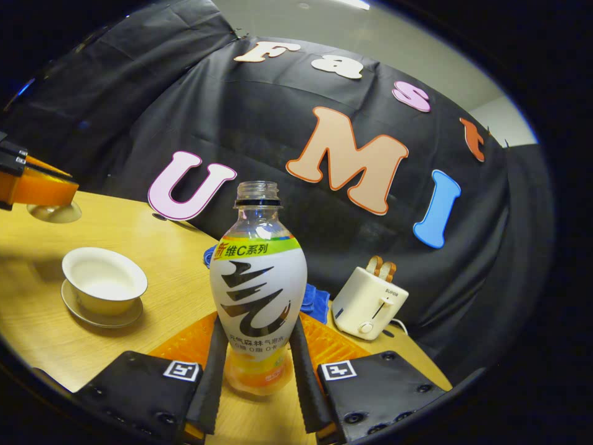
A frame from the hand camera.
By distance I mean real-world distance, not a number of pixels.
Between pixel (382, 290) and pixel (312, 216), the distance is 38 cm.
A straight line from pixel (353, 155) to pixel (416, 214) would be 35 cm long.
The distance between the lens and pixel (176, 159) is 71 cm.
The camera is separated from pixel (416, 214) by 67 cm.
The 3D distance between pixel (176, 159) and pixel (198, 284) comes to 67 cm.
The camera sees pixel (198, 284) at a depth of 35 cm.
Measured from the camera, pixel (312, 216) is 70 cm away.
